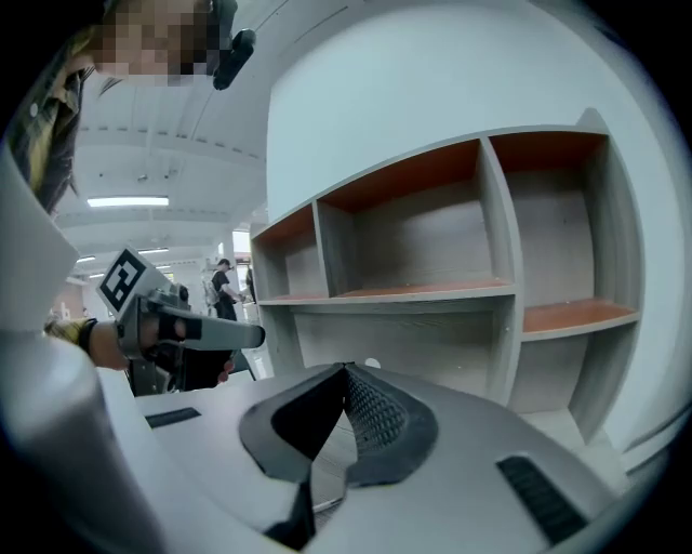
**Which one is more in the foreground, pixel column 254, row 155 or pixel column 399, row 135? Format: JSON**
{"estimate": "pixel column 399, row 135"}

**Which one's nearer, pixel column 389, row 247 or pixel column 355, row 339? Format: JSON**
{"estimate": "pixel column 389, row 247"}

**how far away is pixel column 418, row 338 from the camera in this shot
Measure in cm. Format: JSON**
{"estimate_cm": 35.5}

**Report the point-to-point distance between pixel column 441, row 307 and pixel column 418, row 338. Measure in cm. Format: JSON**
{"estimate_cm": 9.5}

